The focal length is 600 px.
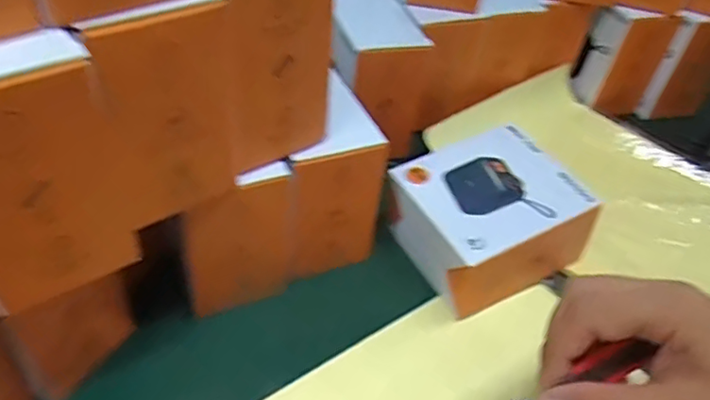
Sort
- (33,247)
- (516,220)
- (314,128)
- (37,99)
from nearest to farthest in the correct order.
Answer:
(37,99) → (33,247) → (314,128) → (516,220)

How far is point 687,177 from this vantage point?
0.530 m

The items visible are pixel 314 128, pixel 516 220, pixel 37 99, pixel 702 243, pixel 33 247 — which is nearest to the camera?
pixel 37 99

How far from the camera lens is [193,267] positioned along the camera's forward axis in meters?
0.354

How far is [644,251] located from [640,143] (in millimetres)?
130

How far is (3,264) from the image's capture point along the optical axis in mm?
241

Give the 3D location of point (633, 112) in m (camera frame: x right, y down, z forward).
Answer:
(0.300, -0.094, 0.640)

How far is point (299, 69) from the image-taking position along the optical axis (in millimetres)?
308

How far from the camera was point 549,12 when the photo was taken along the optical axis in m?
0.522

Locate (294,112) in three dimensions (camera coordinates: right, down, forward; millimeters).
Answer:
(-33, -48, 324)

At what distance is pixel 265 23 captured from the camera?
27.6 centimetres

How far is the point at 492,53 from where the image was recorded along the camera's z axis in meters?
0.522

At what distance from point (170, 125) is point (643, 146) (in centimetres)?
45.1

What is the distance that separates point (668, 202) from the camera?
0.525m

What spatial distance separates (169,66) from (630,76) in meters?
0.504

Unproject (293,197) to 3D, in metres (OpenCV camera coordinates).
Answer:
(-0.037, -0.001, 0.359)

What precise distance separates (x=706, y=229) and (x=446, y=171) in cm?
23.1

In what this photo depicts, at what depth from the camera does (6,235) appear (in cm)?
23.3

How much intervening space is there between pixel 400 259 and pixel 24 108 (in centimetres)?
29.5

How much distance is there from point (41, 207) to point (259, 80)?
116 mm

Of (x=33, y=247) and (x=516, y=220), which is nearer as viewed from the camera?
(x=33, y=247)

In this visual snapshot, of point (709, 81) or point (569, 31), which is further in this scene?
point (709, 81)

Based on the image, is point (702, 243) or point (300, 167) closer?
point (300, 167)
